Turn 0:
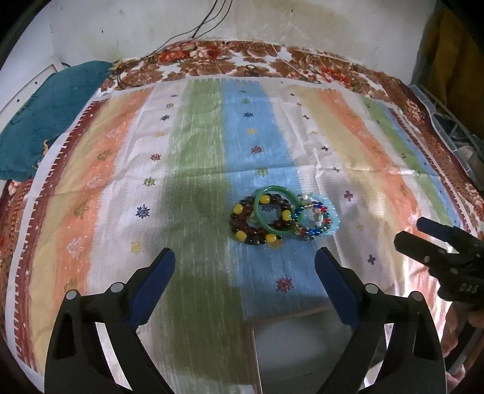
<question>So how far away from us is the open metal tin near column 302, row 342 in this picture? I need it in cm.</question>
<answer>Approx. 16.6 centimeters.</answer>
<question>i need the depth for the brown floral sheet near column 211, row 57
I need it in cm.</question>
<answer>Approx. 57.8 centimeters.</answer>
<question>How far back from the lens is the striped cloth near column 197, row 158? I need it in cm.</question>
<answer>Approx. 31.1 centimeters.</answer>
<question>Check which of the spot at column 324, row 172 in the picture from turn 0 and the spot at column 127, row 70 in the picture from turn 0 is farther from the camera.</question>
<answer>The spot at column 127, row 70 in the picture from turn 0.</answer>
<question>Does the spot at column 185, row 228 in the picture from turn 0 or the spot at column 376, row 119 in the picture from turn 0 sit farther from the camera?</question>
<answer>The spot at column 376, row 119 in the picture from turn 0.</answer>
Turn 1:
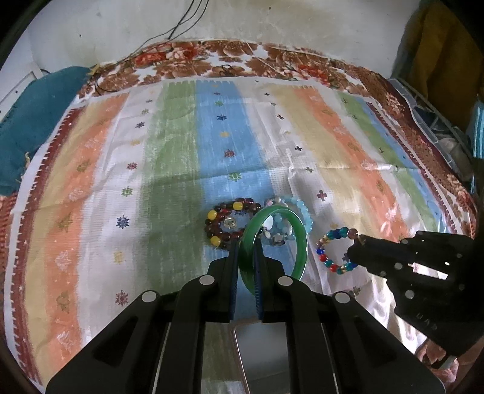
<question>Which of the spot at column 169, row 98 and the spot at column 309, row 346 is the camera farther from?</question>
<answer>The spot at column 169, row 98.</answer>
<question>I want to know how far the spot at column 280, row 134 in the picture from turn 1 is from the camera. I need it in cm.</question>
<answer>Approx. 38.0 centimeters.</answer>
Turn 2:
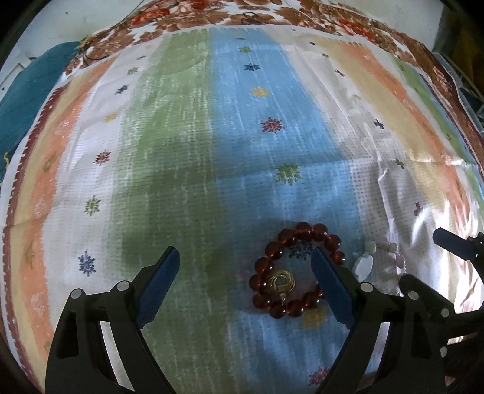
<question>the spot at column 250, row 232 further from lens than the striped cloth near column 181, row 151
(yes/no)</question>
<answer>No.</answer>
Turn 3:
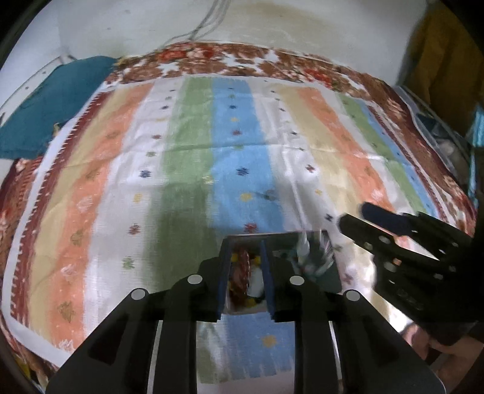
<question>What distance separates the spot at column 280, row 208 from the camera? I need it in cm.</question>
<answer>Approx. 31.4 centimeters.</answer>
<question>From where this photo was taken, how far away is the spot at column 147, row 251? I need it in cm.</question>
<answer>Approx. 23.6 centimeters.</answer>
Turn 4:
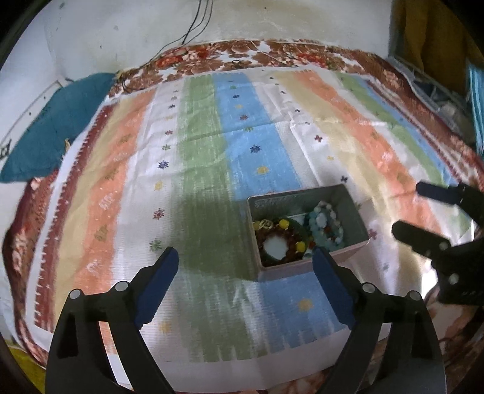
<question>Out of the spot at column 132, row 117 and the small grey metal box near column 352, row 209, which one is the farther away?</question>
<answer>The spot at column 132, row 117.</answer>
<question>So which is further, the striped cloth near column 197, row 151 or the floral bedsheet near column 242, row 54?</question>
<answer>The floral bedsheet.</answer>
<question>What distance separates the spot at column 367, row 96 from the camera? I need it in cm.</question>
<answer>Approx. 53.5 centimeters.</answer>
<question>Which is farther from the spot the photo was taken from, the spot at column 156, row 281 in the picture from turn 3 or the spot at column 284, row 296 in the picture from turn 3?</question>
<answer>The spot at column 156, row 281 in the picture from turn 3.</answer>
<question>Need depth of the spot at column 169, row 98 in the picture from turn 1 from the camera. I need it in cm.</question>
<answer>Approx. 41.2 centimeters.</answer>
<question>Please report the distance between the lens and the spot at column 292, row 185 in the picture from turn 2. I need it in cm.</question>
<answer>Approx. 14.5 centimeters.</answer>
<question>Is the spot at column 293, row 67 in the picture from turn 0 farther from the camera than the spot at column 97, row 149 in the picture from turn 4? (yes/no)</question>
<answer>Yes.</answer>
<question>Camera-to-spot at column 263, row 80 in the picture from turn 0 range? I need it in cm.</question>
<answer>Approx. 51.0 centimeters.</answer>
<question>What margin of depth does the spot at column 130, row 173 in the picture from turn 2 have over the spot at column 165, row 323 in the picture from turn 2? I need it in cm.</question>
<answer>Approx. 4.4 centimeters.</answer>
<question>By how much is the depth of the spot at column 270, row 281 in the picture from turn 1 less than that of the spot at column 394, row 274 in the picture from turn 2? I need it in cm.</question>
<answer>3.6 centimeters.</answer>
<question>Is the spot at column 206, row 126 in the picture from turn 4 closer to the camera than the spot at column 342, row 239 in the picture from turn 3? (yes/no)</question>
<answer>No.</answer>
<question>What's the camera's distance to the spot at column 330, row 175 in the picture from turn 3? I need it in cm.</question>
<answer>Approx. 36.8 centimeters.</answer>
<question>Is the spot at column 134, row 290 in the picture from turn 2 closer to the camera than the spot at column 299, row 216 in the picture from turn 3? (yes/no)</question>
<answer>Yes.</answer>
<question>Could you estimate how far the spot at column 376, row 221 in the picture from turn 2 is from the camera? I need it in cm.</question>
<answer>Approx. 13.3 centimeters.</answer>
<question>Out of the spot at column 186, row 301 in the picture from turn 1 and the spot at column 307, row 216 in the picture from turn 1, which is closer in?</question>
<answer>The spot at column 186, row 301 in the picture from turn 1.</answer>
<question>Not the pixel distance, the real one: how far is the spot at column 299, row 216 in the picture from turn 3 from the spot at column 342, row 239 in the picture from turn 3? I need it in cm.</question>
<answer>Approx. 8.9 centimeters.</answer>
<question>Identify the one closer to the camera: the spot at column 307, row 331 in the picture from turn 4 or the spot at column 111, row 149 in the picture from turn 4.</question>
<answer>The spot at column 307, row 331 in the picture from turn 4.</answer>
